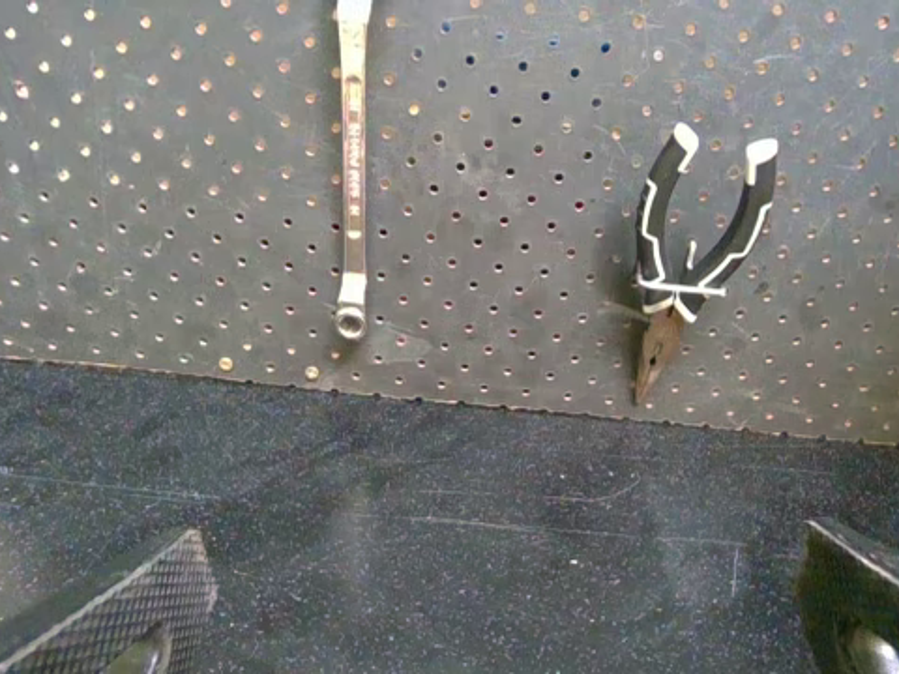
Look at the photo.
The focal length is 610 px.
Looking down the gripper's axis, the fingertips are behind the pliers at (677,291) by 8.8 inches.
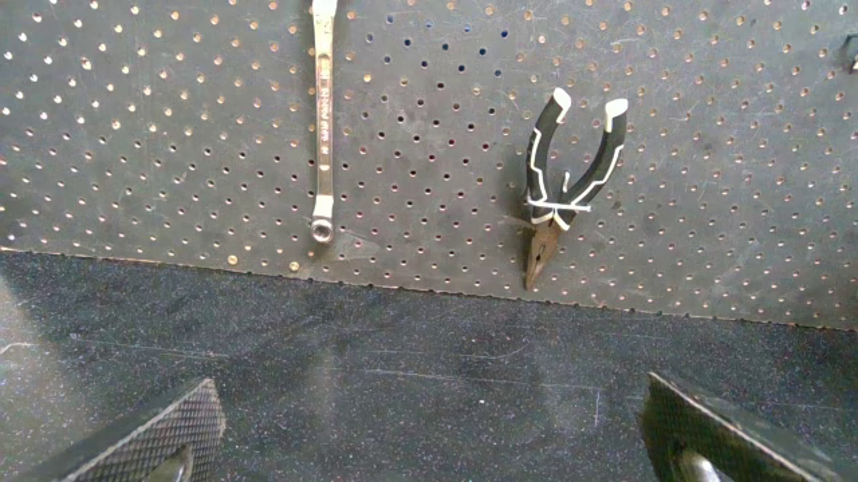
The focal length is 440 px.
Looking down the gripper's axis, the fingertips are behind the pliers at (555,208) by 8.8 inches.
